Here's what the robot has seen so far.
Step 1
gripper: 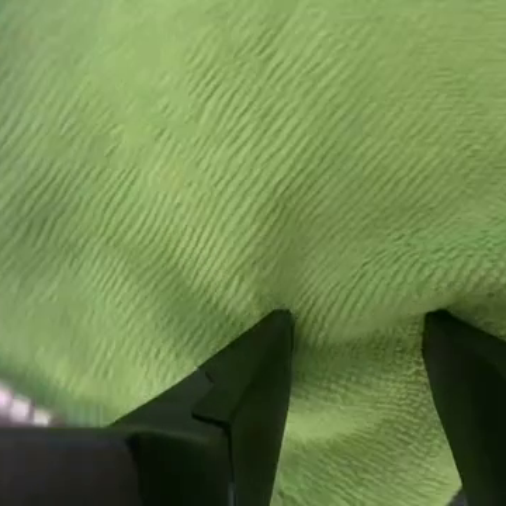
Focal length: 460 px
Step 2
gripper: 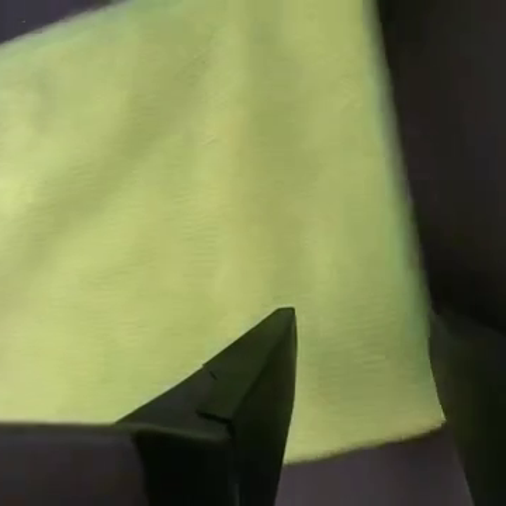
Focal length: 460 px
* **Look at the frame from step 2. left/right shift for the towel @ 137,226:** Left by 7 centimetres.
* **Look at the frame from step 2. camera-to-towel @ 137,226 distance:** 15 centimetres.
